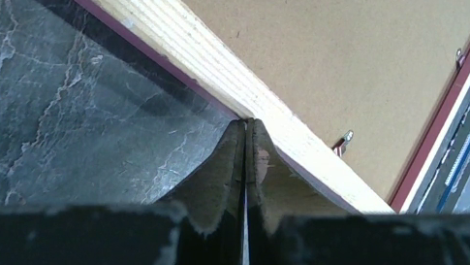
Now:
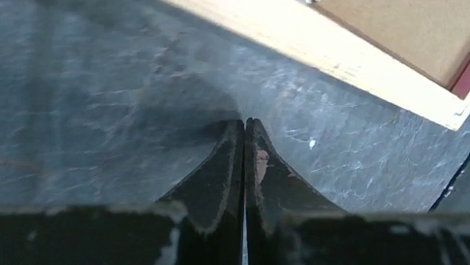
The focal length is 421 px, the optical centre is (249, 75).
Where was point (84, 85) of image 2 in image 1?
hidden
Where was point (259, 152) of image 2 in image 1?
on the gripper
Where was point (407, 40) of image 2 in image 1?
[376, 176]
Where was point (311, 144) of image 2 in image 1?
hidden
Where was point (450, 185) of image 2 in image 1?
out of view
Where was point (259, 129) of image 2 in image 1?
on the gripper
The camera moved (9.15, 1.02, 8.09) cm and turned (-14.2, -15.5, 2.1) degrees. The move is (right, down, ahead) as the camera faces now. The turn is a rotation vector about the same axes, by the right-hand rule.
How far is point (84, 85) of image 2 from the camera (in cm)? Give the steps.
Same point in image 1: hidden, so can't triangulate
Depth ≈ 11.3 cm
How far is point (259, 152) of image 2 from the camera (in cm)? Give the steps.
Same point in image 1: it moves with the camera, so can't triangulate
Depth ≈ 10.7 cm
